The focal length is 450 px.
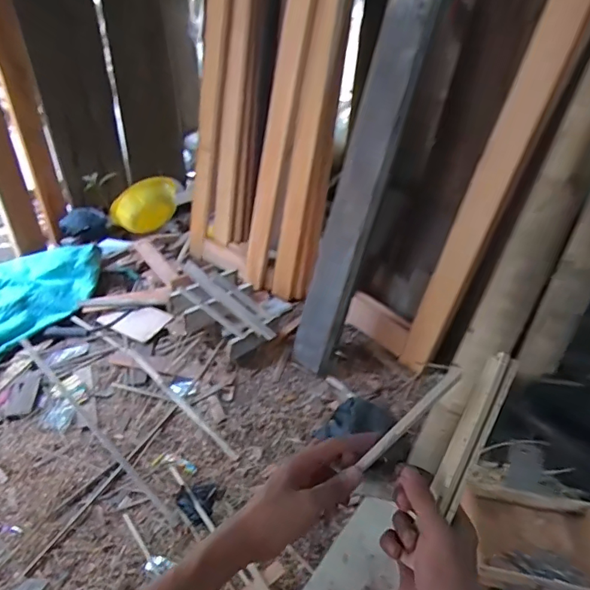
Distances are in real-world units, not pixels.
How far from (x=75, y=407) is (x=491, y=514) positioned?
3.260 ft

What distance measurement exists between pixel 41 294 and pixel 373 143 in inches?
43.52

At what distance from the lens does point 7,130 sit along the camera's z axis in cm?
159.1

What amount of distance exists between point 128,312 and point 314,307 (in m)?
0.62

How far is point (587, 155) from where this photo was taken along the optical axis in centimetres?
86.4

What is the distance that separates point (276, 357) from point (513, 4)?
1038mm

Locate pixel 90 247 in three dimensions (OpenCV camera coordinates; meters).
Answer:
(-0.704, -0.162, 1.515)

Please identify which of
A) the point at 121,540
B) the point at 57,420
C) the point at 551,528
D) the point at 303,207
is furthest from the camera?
the point at 303,207

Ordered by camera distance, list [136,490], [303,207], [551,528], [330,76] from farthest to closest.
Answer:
[303,207]
[330,76]
[136,490]
[551,528]

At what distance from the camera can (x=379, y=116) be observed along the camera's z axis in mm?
1133

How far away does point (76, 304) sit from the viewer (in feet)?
4.79

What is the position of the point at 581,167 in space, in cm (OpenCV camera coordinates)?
(51.5, -22.8, 87.5)

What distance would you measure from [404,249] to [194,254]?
0.78m

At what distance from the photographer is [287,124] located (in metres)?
1.37

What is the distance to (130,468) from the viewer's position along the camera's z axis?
1.02m

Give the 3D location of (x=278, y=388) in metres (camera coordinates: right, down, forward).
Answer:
(-0.049, 0.261, 1.248)

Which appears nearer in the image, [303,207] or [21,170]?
[303,207]

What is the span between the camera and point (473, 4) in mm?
1144

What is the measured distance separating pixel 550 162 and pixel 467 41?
51.3 cm

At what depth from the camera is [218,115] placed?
1536 millimetres

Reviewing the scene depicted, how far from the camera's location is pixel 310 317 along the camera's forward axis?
1273 mm

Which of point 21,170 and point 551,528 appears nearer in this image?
point 551,528

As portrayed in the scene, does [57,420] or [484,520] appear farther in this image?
[57,420]
